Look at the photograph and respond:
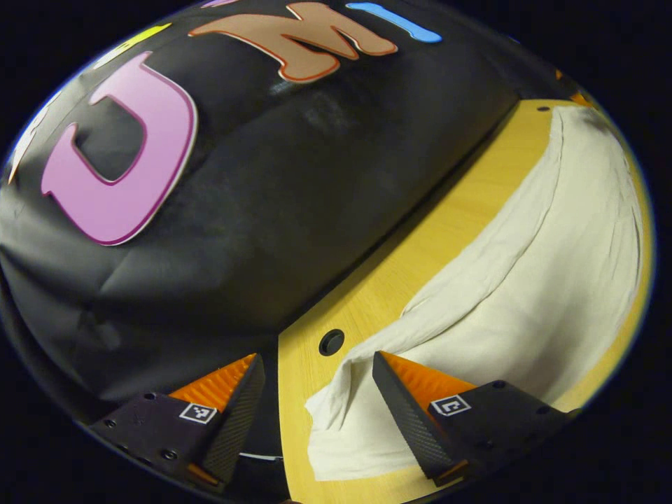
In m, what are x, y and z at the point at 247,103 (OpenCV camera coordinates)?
(-0.109, -0.220, 0.212)

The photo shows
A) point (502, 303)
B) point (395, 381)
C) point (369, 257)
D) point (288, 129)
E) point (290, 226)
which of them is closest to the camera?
point (395, 381)

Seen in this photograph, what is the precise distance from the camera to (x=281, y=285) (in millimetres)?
347

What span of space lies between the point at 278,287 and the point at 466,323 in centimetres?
27.6

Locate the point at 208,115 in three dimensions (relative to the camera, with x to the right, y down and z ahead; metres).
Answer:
(-0.155, -0.197, 0.197)

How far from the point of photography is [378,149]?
1.016 feet

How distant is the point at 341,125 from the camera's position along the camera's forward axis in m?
0.275

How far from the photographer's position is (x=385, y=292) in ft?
1.112

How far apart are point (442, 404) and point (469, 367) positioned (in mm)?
131

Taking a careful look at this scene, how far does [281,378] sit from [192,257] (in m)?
0.276

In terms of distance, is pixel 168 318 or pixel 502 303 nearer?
pixel 502 303

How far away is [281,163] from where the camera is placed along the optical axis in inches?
10.43

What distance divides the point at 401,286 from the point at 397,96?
1.187 ft

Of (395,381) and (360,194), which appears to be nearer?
(395,381)

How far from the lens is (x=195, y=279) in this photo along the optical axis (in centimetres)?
27.9

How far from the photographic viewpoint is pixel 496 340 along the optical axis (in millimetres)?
155

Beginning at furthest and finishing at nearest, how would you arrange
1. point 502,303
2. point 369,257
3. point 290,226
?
point 369,257
point 290,226
point 502,303

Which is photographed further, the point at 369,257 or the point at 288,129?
the point at 369,257

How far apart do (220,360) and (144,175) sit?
377mm

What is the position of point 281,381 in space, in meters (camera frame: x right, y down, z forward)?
(-0.092, 0.260, 0.324)

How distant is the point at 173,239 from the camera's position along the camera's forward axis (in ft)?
0.796

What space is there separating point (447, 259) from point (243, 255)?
292mm

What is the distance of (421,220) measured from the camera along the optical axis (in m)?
0.398
